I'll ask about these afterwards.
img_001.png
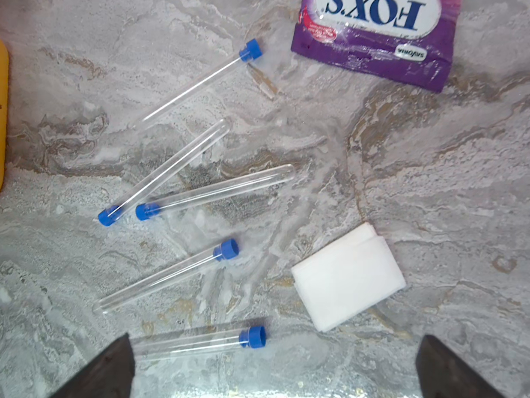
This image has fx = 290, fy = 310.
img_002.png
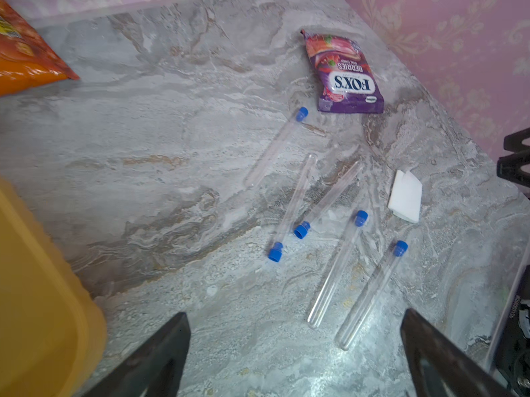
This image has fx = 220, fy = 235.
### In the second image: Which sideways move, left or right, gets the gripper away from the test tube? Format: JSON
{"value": "left"}

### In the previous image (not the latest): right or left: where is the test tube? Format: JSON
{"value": "left"}

